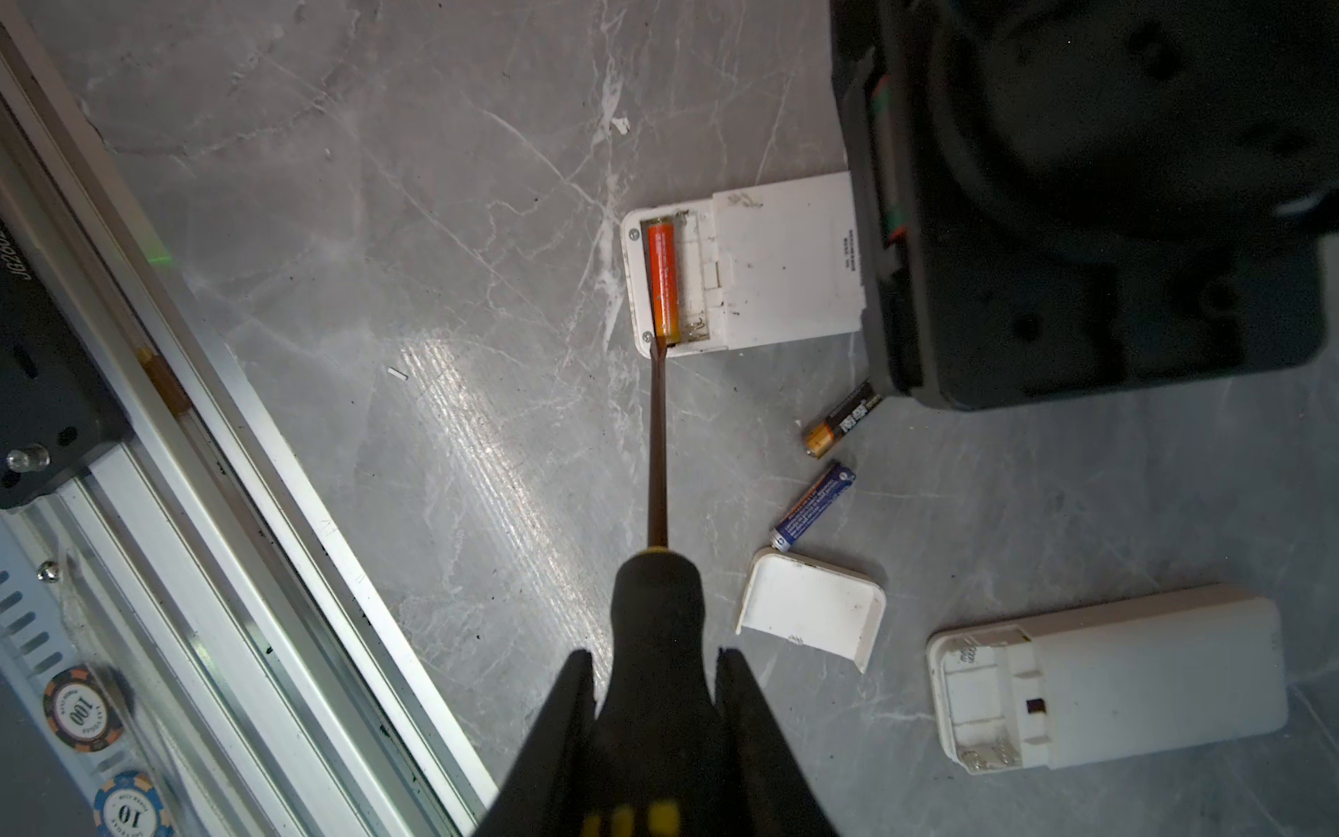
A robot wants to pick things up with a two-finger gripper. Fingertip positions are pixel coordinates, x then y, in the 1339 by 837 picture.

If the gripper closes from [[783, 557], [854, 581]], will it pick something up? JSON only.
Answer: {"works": false, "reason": "too_narrow"}

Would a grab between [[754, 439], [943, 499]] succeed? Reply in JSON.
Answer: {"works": false, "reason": "slips"}

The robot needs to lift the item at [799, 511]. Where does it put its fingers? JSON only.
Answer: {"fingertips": [[735, 526], [913, 590]]}

